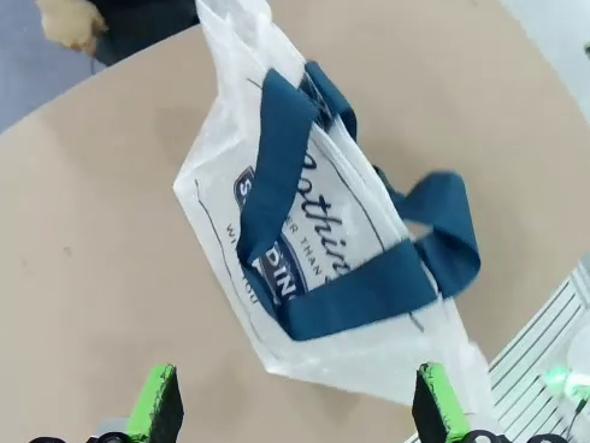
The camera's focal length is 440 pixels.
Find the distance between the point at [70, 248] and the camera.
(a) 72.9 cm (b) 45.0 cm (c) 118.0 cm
(b)
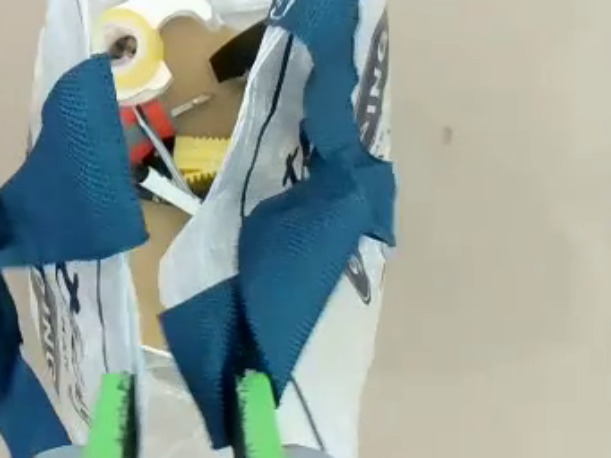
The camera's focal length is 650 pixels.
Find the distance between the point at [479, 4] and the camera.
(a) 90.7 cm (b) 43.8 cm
(b)
